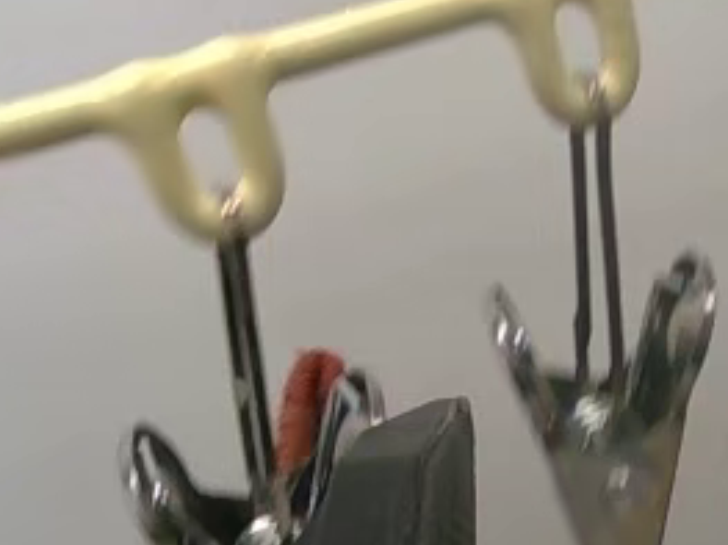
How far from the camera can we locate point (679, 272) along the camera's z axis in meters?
0.171

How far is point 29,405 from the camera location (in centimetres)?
64.9

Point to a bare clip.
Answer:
(613, 432)

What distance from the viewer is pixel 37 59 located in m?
0.591

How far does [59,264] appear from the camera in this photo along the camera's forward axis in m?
0.626

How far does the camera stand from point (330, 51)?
17.1cm
